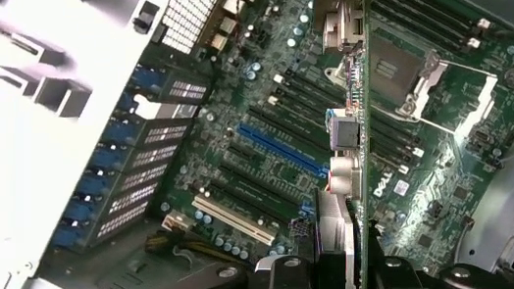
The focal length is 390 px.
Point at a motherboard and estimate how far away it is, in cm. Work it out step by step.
Pixel: (452, 93)
Edge pixels: (213, 65), (483, 194)
Size in pixels = sqrt((483 - 213)^2 + (194 - 65)^2) = 299 px
Physical size ≈ 29.3 cm
Depth = focal length * physical size / size in pixels = 390 * 29.3 / 299 = 38.2 cm
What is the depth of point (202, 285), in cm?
9.5
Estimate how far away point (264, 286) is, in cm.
10.5
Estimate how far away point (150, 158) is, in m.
0.315
